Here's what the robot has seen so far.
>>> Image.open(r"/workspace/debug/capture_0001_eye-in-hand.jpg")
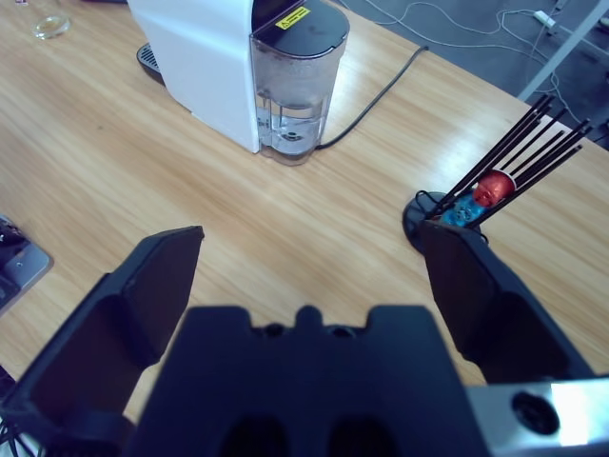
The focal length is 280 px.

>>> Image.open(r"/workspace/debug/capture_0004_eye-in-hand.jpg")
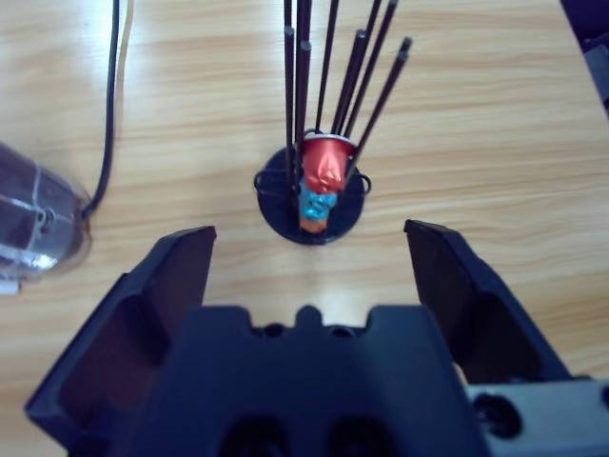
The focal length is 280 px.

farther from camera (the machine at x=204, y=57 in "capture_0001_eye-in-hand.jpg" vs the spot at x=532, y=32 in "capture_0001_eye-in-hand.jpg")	The spot at x=532, y=32 in "capture_0001_eye-in-hand.jpg"
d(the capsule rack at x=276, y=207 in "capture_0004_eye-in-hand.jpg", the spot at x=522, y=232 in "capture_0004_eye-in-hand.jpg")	0.269 m
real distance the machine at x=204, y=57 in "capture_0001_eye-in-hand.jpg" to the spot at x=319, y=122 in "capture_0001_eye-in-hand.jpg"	0.150 m
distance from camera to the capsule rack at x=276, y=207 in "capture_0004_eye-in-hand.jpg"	0.282 m
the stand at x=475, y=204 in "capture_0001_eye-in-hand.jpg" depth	0.292 m
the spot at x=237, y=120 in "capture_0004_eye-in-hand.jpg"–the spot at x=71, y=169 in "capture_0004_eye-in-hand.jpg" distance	0.173 m
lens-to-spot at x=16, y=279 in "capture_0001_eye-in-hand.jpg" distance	0.308 m
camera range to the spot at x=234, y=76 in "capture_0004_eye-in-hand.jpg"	0.315 m
